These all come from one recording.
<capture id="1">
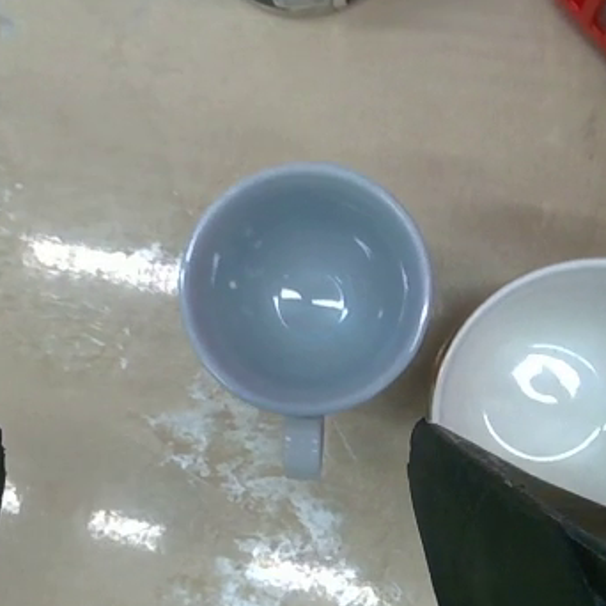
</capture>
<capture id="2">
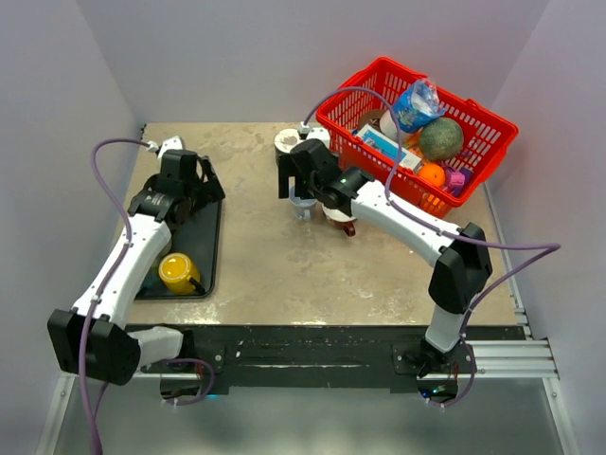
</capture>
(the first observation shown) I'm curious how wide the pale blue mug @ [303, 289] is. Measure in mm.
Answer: 85 millimeters
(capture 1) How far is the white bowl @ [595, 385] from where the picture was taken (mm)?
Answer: 299 millimeters
